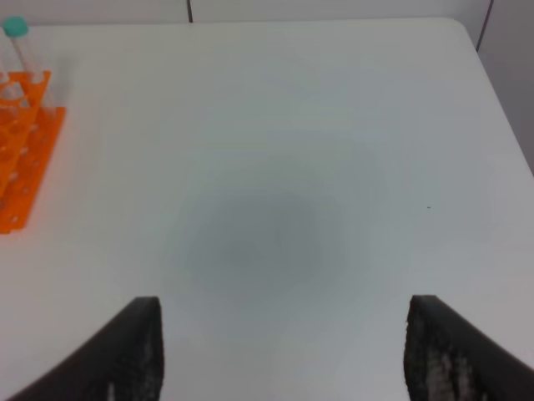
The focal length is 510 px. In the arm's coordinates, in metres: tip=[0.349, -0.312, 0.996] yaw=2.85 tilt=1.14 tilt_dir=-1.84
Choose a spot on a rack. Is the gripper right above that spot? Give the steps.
Rack: pixel (21, 159)
Where the gripper would land: below the image
Gap right in the image ≈ -0.231 m
Gap up in the image ≈ 0.298 m
Image right, in the arm's axes = (cos(yaw), sin(yaw)) = (cos(2.85), sin(2.85)) = (-0.958, 0.287)
Image up, in the arm's axes = (-sin(yaw), cos(yaw)) = (-0.287, -0.958)
Move = gap right × image right + gap up × image up = -0.231 × (-0.958, 0.287) + 0.298 × (-0.287, -0.958) = (0.136, -0.352) m
Goal = tip + move = (0.349, -0.312) + (0.136, -0.352) = (0.485, -0.664) m
Length of the move = √(0.136² + (-0.352)²) = 0.377 m
Lined up (within 0.02 m)? 0.377 ≥ 0.02, so no
